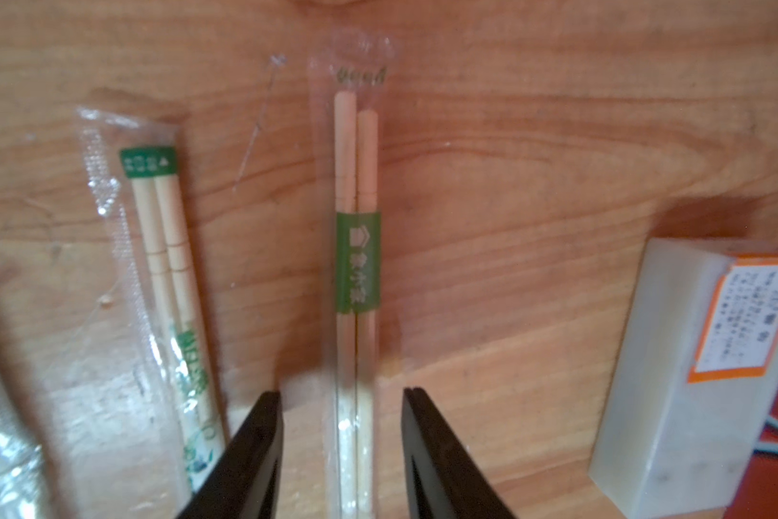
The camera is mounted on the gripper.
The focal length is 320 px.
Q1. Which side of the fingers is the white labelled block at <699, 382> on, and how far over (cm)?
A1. 11.9 cm right

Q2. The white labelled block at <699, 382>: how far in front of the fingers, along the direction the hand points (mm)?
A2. 13 mm

